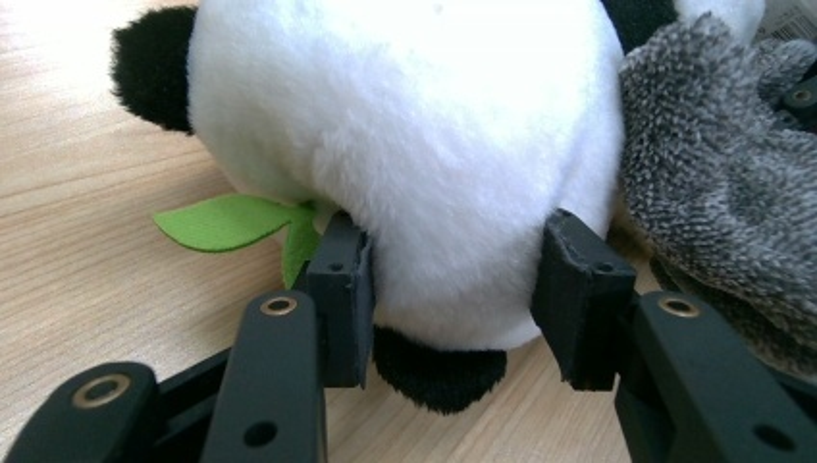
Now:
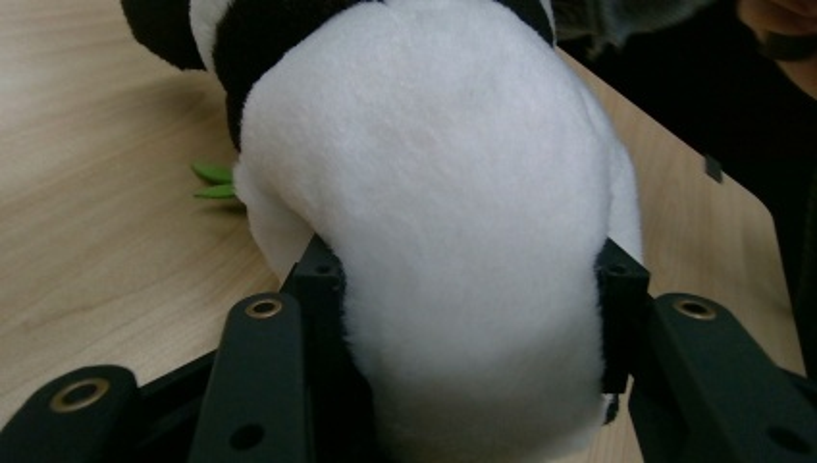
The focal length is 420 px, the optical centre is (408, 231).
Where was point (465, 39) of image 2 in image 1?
out of view
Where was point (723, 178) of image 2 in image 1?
out of view
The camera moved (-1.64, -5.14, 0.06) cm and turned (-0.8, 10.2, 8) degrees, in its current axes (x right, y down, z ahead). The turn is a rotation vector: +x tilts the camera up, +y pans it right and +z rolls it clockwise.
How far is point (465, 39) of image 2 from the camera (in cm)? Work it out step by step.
Same point in image 1: out of view, so can't triangulate
Depth ≈ 7.6 cm
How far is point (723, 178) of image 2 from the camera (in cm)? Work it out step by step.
Same point in image 1: out of view, so can't triangulate
Depth ≈ 46.3 cm
